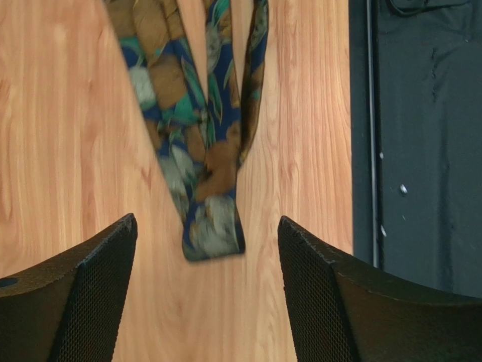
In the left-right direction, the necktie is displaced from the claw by 0.008 m to the left.
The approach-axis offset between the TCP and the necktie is 0.166 m.
